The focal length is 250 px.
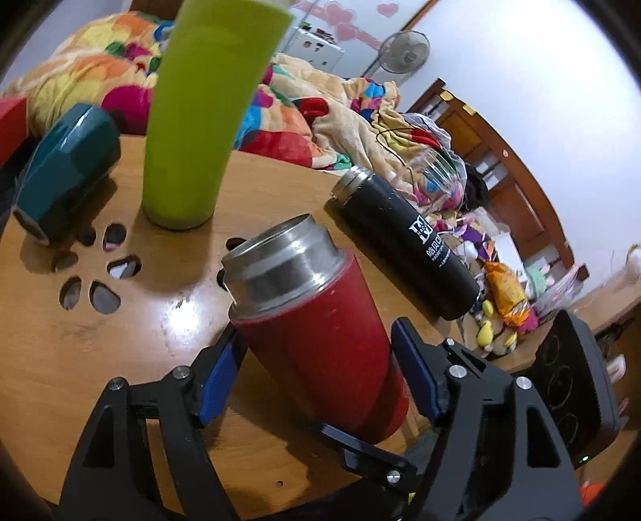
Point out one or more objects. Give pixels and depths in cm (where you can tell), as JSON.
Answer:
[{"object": "red cup", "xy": [317, 341], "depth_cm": 8.6}, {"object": "wooden table", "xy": [80, 341]}]

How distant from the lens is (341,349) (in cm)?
8.9

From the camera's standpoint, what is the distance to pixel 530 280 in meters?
0.764

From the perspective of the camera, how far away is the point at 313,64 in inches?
50.80

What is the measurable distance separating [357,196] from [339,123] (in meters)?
0.401

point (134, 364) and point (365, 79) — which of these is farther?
point (365, 79)

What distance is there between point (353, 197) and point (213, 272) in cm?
15.7

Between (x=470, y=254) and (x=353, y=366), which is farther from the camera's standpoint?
(x=470, y=254)

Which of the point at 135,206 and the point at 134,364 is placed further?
the point at 135,206

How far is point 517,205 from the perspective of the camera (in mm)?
930

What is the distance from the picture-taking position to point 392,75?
155.9 cm

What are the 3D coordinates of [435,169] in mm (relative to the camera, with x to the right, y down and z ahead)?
(141, -110, 266)

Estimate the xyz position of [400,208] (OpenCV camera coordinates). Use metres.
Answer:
(0.083, -0.053, 0.246)

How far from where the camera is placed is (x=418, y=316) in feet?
0.866

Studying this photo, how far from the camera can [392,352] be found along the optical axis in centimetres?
11.0

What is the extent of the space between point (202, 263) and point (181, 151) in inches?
3.25

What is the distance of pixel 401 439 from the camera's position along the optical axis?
0.535ft

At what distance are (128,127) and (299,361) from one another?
438mm
